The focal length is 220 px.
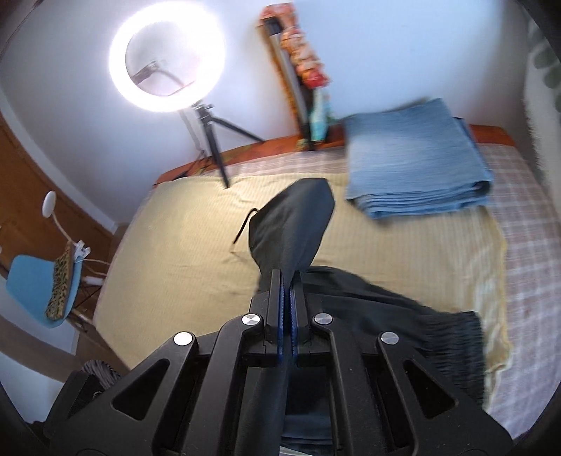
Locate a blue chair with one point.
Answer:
(32, 284)

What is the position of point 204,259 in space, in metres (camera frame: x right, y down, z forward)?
(-0.151, 0.072, 0.398)

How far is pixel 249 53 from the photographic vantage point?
14.08 inches

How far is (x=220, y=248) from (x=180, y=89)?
1.175 ft

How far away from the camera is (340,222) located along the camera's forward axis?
1.088ft

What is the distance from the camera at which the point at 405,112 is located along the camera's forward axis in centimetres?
36.6

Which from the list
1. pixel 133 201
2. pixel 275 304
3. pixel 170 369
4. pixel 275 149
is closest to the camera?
pixel 170 369

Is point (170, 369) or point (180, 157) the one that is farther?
point (180, 157)

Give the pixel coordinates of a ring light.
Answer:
[167, 60]

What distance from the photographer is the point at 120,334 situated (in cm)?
36.9

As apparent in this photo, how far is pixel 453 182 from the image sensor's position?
239mm

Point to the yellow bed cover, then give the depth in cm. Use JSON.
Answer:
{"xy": [182, 246], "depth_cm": 44.4}

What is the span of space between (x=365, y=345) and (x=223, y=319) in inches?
11.67

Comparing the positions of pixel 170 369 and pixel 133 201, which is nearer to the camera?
pixel 170 369

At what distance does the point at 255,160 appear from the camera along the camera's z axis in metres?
0.52

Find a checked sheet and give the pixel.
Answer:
(526, 246)

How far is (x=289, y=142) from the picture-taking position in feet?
1.70

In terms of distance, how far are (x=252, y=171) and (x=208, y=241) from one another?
195mm

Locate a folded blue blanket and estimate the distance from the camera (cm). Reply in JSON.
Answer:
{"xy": [417, 168], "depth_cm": 28.9}

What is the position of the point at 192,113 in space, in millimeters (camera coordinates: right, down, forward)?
(-253, -307, 517)

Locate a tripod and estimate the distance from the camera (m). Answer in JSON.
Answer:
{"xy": [210, 140], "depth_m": 0.464}

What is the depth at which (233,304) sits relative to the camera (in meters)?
0.32

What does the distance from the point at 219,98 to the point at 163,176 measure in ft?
1.45
